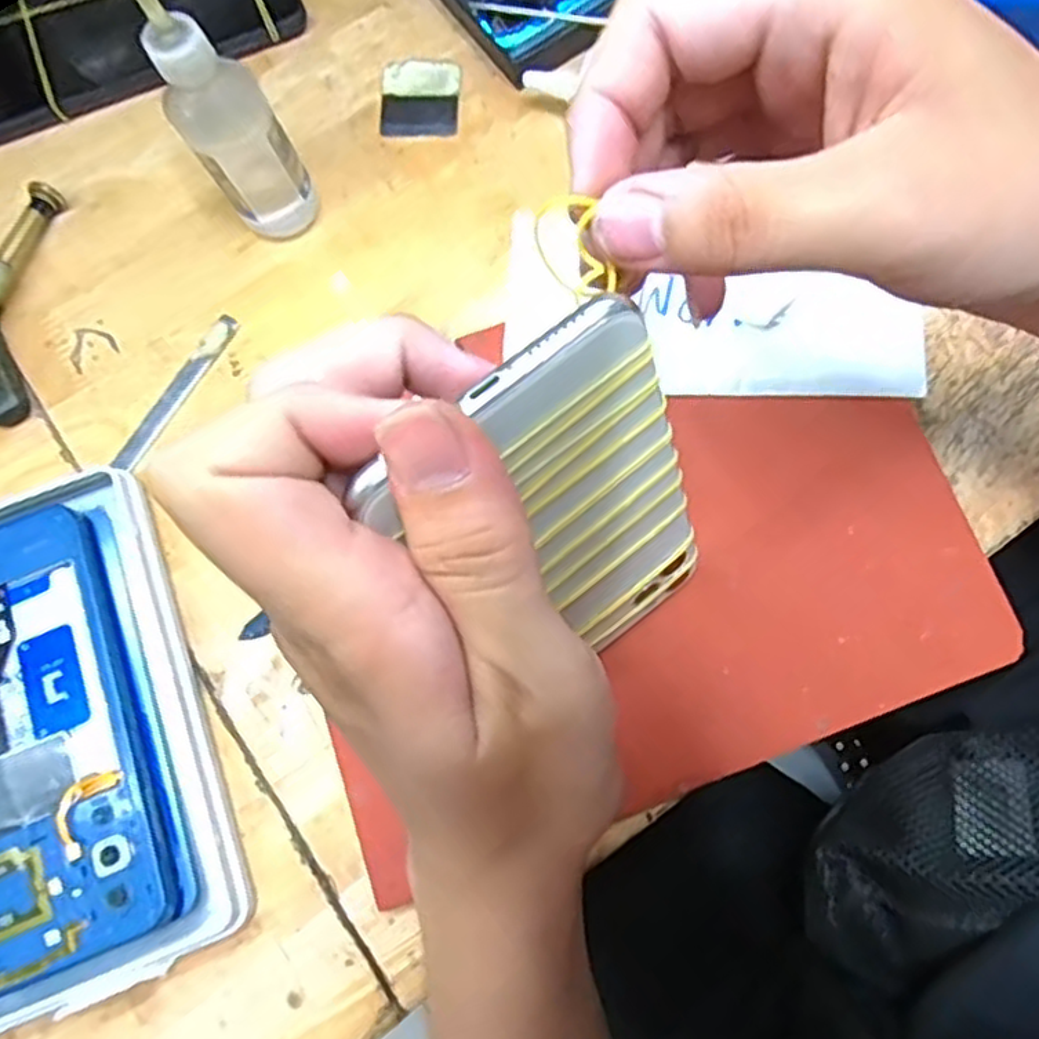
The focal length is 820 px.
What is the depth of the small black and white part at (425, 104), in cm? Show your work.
Edges: (380, 100), (459, 100)
Actual size ~ 3.6 cm
Size in pixels = 459 - 380 = 79 px
Distance = focal length * actual size / size in pixels = 820 * 3.6 / 79 = 37.4 cm
